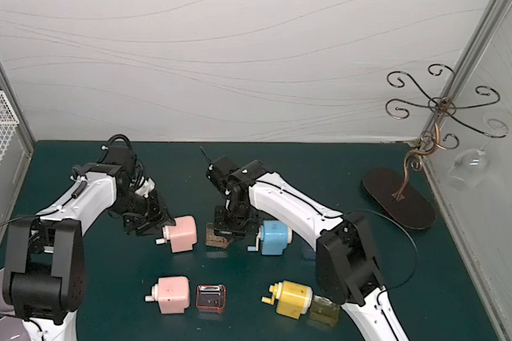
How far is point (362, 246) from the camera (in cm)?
64.8
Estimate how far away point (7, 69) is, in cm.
106.2
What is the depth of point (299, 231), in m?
0.686
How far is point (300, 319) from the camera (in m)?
0.889
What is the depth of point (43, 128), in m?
1.216
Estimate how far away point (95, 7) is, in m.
0.945
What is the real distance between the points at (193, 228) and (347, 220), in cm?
40.6
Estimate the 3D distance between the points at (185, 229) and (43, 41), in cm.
56.9
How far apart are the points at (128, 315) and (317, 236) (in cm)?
48.0
